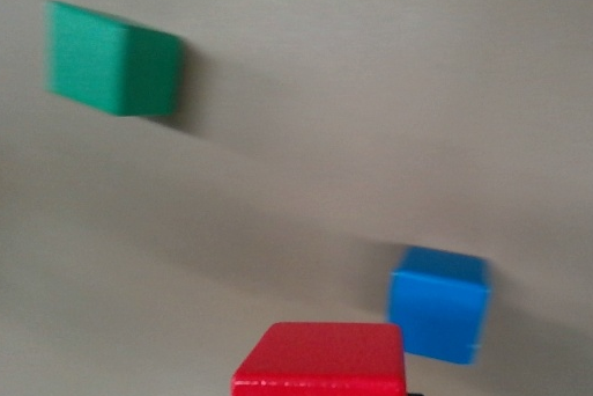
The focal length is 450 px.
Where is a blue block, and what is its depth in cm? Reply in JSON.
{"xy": [440, 288], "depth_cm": 23.8}
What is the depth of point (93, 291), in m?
0.354
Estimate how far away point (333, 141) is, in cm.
27.4
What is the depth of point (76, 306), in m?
0.363
